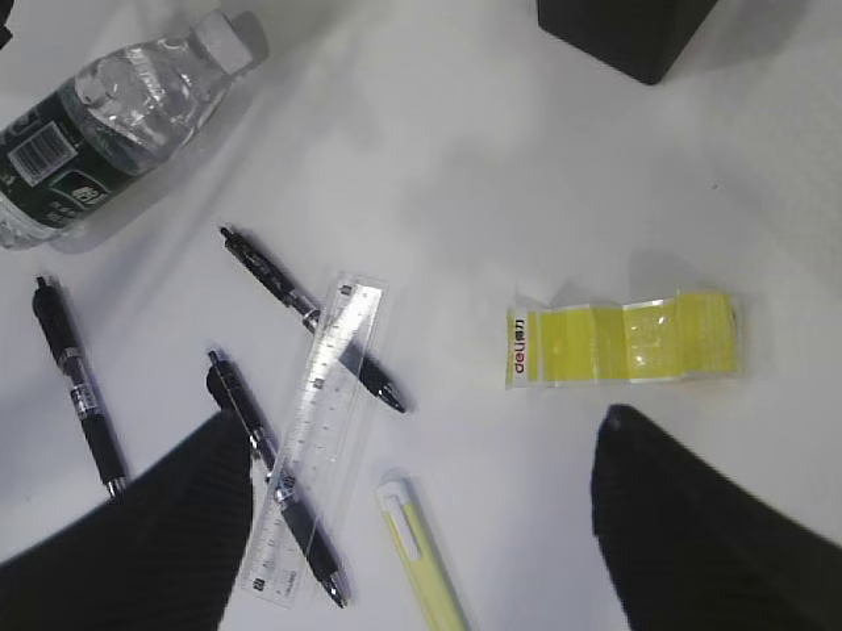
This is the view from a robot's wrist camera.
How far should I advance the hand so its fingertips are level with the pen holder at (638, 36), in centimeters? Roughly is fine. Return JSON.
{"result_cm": 22}

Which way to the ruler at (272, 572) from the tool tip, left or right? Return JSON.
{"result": "left"}

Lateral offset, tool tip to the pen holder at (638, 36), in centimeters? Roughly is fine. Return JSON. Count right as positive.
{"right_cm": 11}

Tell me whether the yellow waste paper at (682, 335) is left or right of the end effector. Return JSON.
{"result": "right"}

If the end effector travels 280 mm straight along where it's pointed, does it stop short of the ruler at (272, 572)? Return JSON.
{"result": false}

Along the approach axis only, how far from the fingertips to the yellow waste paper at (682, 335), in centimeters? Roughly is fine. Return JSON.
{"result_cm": 15}

